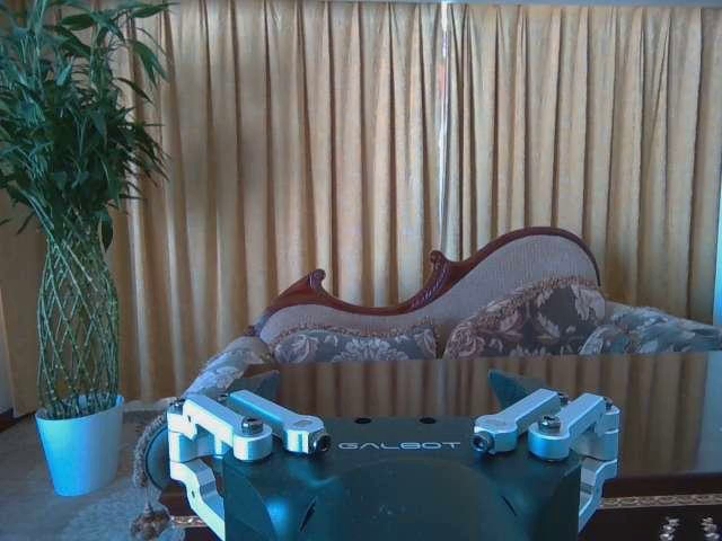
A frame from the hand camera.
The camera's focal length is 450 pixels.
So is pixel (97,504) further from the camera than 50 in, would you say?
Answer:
Yes.
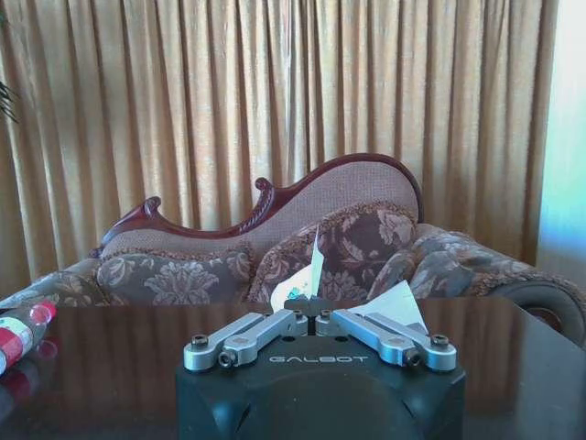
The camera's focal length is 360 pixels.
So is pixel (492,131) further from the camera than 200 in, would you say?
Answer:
No.
